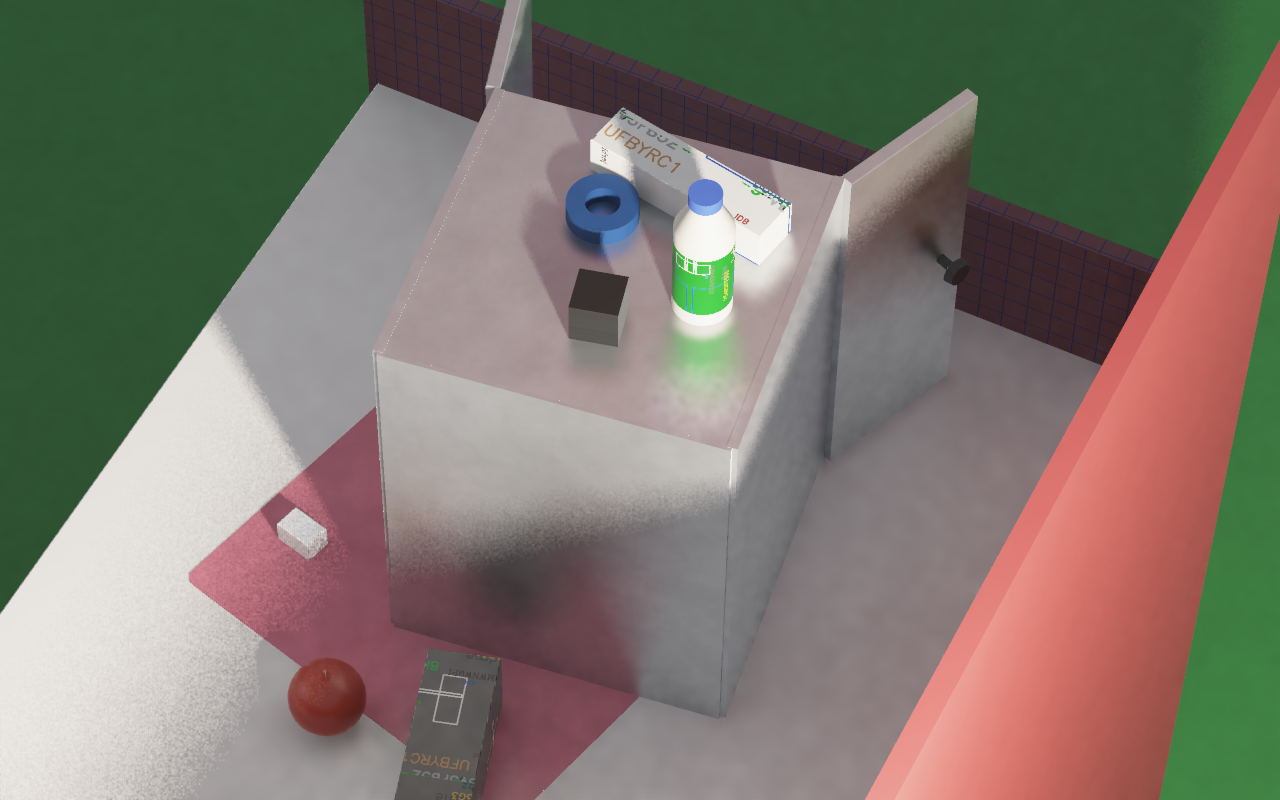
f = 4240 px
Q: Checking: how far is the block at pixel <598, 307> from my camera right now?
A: approximately 3.65 meters
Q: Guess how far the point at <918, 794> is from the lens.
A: approximately 3.33 meters
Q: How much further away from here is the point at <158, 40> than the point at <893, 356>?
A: approximately 1.51 meters
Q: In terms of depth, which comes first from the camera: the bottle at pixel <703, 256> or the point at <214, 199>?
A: the bottle at pixel <703, 256>
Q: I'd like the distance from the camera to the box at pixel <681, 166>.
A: approximately 3.75 meters
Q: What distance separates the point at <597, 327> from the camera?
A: approximately 3.67 meters
